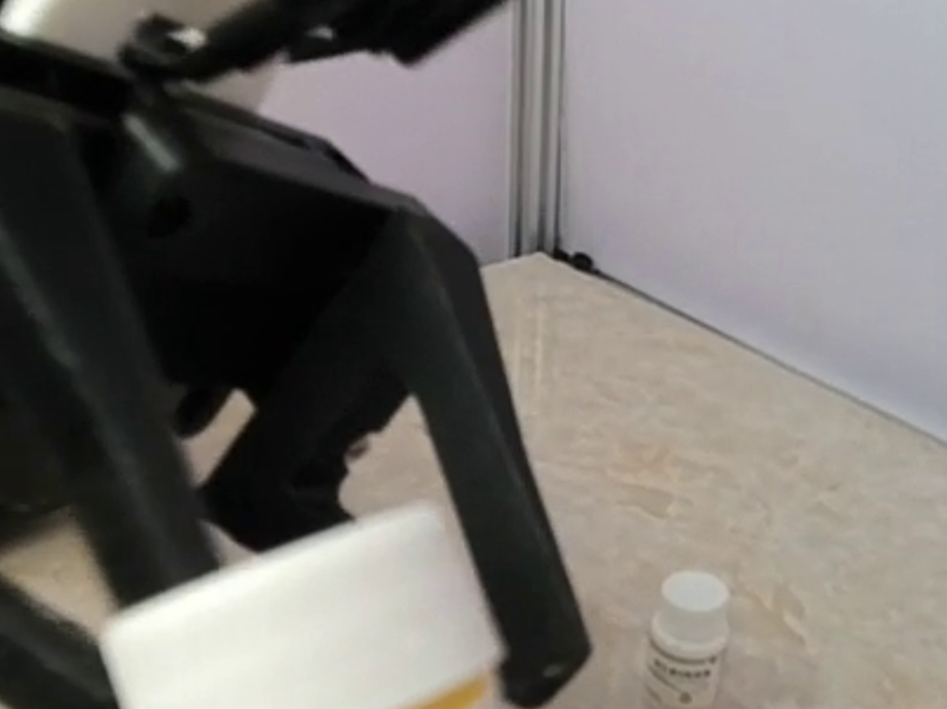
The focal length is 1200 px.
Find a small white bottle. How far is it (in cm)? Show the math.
Position in the image: (691, 625)
Endpoints: (651, 639), (723, 650)
Span in pixels = √((723 − 651)² + (650 − 639)²) = 73 px
Real span ≈ 3.1 cm
Depth = focal length × real span / span in pixels = 1200 × 3.1 / 73 = 51.0 cm
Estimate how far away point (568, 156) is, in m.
1.012
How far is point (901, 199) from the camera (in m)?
0.722
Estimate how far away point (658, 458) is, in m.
0.699
